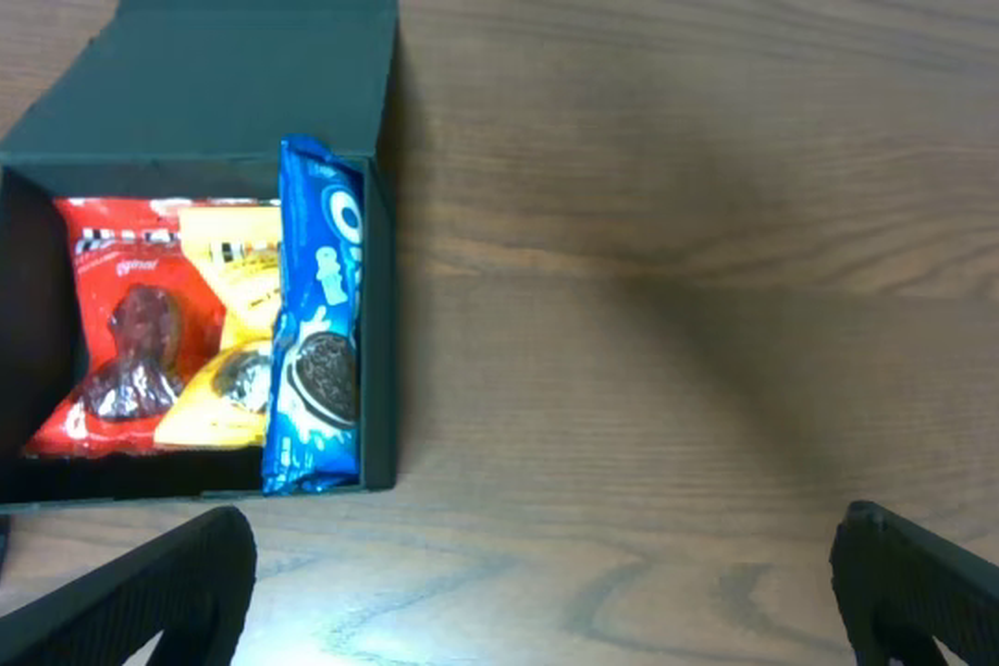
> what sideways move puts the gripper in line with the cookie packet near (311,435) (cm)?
Left by 10.4 centimeters.
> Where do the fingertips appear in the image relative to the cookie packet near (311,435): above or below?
Below.
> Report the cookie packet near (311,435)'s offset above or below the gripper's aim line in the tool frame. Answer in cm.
Down by 8.6 centimeters.
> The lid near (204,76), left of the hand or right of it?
Left.
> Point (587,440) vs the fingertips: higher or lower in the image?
Higher.
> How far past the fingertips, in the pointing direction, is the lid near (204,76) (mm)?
334 millimeters.
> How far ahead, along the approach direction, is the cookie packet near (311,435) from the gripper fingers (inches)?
6.1 inches.
